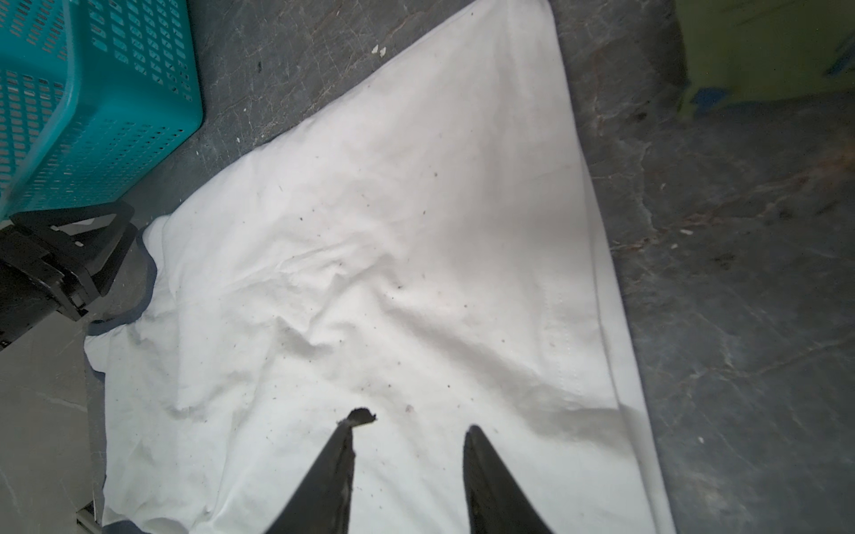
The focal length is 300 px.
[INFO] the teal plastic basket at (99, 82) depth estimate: 8.7 inches
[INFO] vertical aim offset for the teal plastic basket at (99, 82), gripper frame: up by 4.0 inches
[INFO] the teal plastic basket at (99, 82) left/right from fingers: left by 8.9 inches
